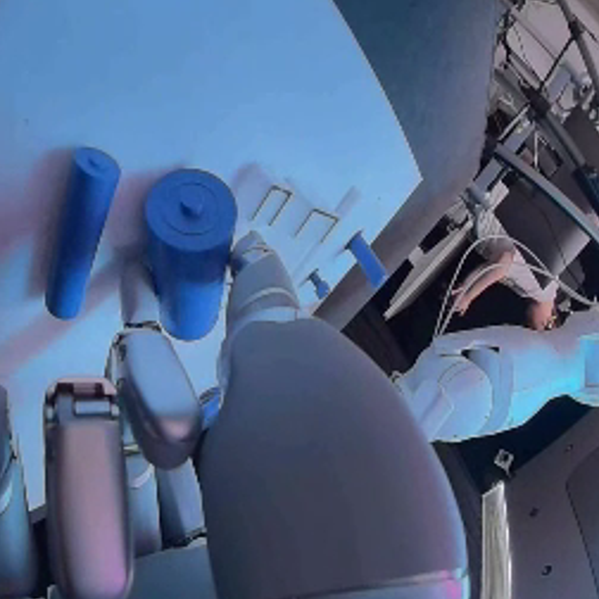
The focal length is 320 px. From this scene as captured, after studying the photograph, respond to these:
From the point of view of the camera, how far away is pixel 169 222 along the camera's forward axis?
10.2 centimetres

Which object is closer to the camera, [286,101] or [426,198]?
[286,101]

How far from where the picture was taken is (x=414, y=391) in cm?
38.7

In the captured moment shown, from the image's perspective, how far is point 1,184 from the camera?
0.060 meters

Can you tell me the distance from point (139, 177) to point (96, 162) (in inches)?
1.02

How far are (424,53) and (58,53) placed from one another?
0.202 m

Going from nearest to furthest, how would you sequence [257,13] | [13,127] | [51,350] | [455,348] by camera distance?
1. [13,127]
2. [257,13]
3. [51,350]
4. [455,348]

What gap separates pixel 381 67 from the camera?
163mm

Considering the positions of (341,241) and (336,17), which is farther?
(341,241)

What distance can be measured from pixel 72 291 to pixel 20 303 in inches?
1.04

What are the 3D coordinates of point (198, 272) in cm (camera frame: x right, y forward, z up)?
(-3.5, 11.0, 0.8)

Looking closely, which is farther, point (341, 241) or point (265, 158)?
point (341, 241)

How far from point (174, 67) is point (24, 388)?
0.135 metres

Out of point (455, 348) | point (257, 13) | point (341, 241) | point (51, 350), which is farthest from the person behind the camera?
point (455, 348)

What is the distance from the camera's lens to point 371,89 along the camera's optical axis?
16.9 centimetres

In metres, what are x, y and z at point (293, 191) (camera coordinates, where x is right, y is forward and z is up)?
(-0.002, 0.153, 0.041)

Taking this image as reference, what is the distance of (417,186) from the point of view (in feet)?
1.224

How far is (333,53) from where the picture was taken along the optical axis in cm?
13.0

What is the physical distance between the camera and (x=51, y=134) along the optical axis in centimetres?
6.6

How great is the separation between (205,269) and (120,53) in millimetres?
63

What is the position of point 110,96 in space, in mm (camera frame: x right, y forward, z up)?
(-49, 74, 48)

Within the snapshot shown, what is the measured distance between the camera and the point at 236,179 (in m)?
0.139

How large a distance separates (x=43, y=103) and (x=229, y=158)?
7.6cm
